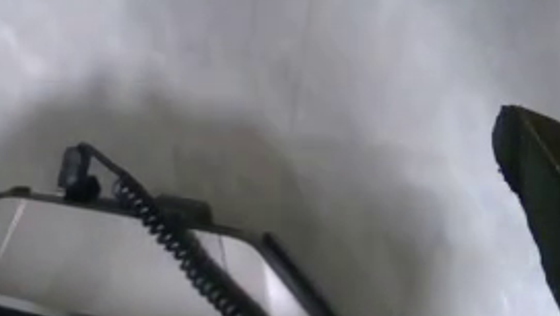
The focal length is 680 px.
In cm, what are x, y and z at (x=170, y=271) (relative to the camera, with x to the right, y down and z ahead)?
(-8.7, 8.9, 53.1)

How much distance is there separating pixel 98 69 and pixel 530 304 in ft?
1.78

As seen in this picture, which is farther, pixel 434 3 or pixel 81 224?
pixel 434 3

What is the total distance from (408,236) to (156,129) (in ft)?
1.01

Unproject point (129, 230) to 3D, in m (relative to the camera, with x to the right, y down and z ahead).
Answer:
(-0.123, 0.058, 0.540)

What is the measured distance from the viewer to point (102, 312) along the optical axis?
538mm

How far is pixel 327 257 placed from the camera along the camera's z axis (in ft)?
2.48

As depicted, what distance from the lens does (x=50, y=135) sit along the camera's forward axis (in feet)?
2.66

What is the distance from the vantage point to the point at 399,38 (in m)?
0.75

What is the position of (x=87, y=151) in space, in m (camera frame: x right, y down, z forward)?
(-0.173, -0.006, 0.595)

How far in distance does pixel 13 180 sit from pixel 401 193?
1.535 feet

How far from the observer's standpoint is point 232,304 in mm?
516

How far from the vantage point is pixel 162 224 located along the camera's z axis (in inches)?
20.96

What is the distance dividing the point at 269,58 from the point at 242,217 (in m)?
0.18

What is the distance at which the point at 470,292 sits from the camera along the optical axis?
0.73 metres

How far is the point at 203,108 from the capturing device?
782 millimetres

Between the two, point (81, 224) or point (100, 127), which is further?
point (100, 127)

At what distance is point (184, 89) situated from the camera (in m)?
0.79

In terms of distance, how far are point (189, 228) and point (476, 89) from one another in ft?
1.19

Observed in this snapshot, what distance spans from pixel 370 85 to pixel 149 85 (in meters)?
0.26
